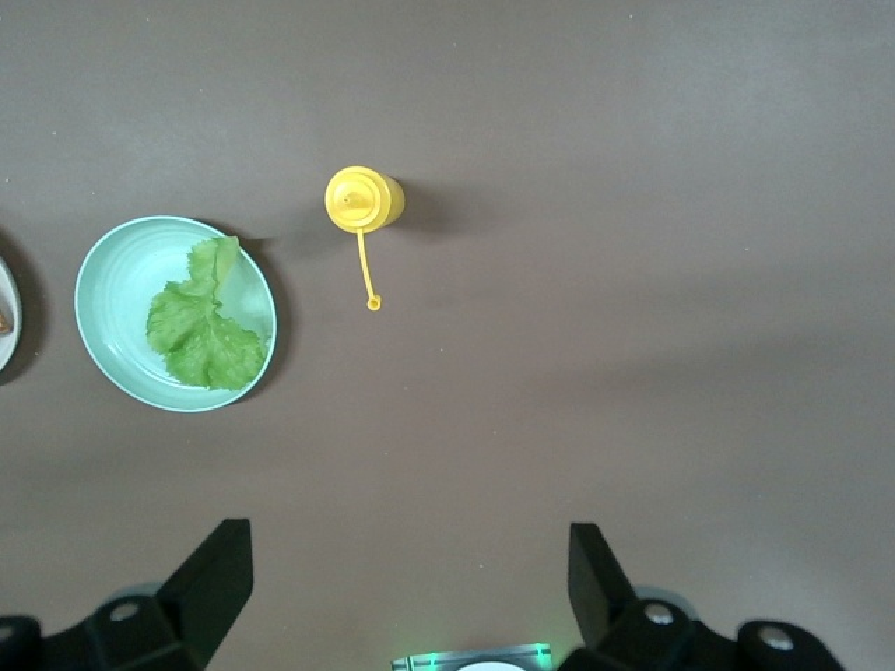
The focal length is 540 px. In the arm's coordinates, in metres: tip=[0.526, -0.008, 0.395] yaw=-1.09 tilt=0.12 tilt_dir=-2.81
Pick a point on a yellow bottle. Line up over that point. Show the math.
Yellow bottle: pixel (365, 199)
Going straight down, the gripper lands at: (442, 305)
Offset right in the image ≈ -0.050 m
Offset up in the image ≈ 0.104 m
Image right, in the arm's axes = (cos(yaw), sin(yaw)) = (cos(-1.09), sin(-1.09)) = (0.462, -0.887)
Image up, in the arm's axes = (-sin(yaw), cos(yaw)) = (0.887, 0.462)
Move = offset right × image right + offset up × image up = -0.050 × (0.462, -0.887) + 0.104 × (0.887, 0.462) = (0.069, 0.092) m
Goal = tip + move = (0.526, -0.008) + (0.069, 0.092) = (0.595, 0.084) m
Length of the move = √(0.069² + 0.092²) = 0.115 m
Lined up before moving (within 0.02 m)? 0.115 ≥ 0.02, so no
